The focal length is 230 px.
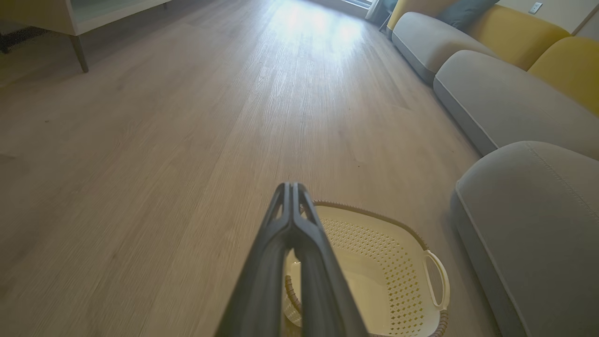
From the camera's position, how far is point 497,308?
0.520 metres

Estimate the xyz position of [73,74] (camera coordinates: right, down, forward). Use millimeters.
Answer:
(-857, -337, 838)

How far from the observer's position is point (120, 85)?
86.3 cm

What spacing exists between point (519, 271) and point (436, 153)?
690 millimetres

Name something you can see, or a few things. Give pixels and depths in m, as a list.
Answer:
- seat (528,224): 0.491 m
- basket (374,262): 0.571 m

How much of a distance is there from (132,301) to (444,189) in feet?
3.357

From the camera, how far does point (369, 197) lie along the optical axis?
767 millimetres

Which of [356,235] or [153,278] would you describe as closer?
[153,278]

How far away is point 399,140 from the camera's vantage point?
1078 millimetres

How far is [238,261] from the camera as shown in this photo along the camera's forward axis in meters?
0.519

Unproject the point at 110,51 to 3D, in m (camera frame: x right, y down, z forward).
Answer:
(-0.853, -0.509, 1.011)

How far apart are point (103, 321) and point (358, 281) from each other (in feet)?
1.677

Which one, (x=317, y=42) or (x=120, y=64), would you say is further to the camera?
(x=317, y=42)

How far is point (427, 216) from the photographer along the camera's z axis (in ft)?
2.530

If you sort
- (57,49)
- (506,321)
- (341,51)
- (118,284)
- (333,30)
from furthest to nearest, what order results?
(333,30) > (341,51) > (57,49) > (506,321) > (118,284)

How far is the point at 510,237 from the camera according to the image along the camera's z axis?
52.1 cm

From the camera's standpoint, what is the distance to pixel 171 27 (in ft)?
4.430

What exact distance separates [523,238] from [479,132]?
87.1cm
